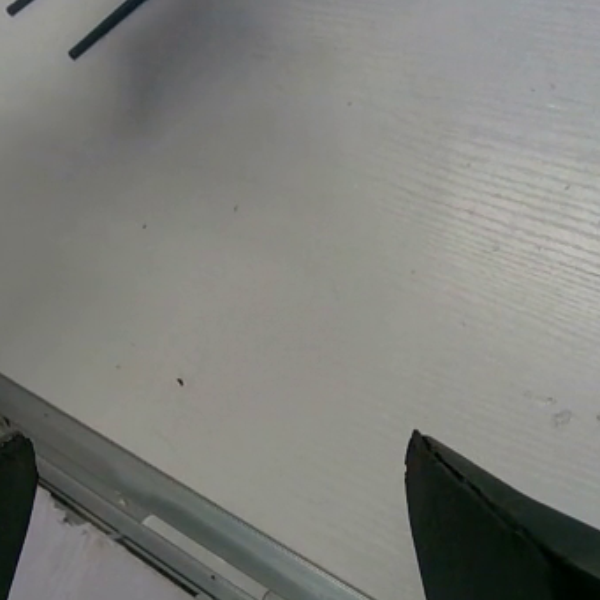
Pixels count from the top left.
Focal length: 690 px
Moving straight along its axis, the tool tip reaches the level of the dark stick at pixel (81,46) after 314 mm.
Lining my fingers up with the dark stick at pixel (81,46) takes a sideways move of 92 mm to the left.
